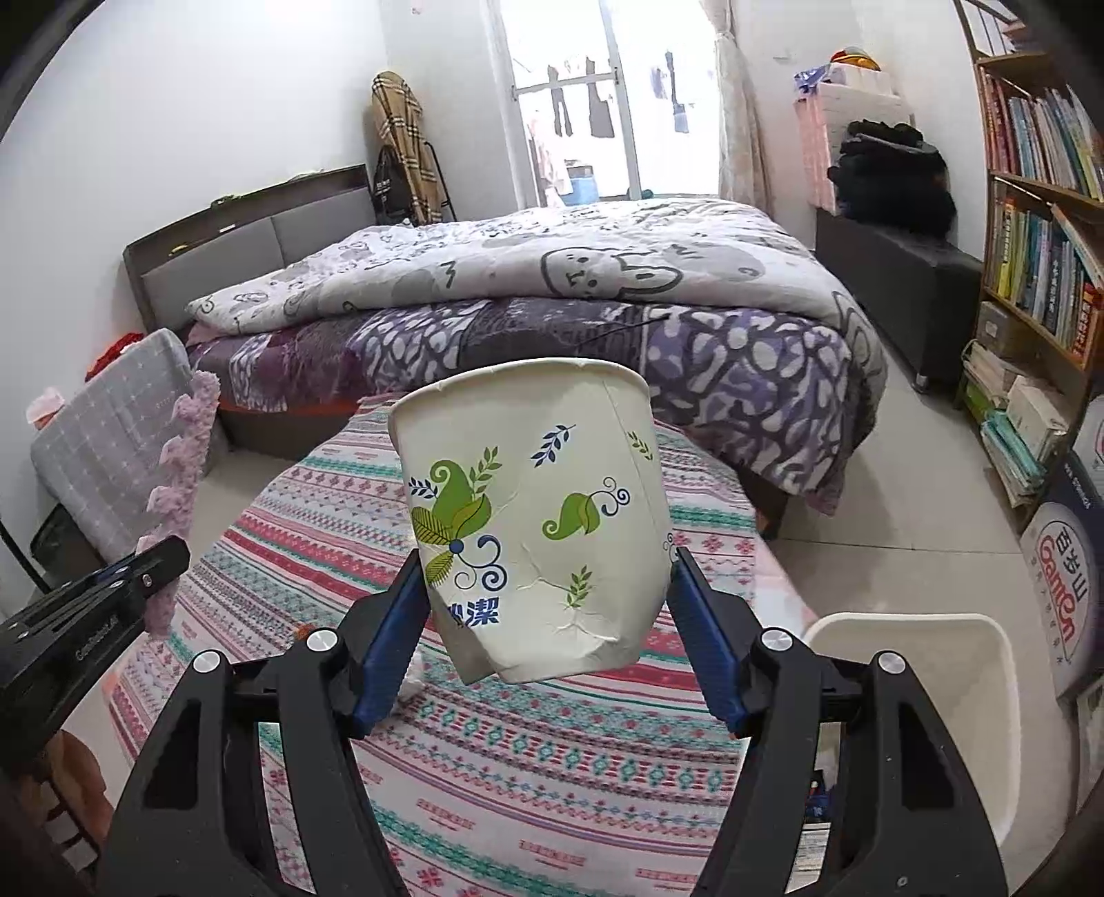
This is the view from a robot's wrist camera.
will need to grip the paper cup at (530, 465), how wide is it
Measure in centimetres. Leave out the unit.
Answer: 6.4
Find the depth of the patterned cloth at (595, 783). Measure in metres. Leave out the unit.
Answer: 0.197
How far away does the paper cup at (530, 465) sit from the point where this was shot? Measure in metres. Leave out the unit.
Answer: 0.102
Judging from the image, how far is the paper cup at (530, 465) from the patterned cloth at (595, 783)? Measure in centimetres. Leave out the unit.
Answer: 22.0
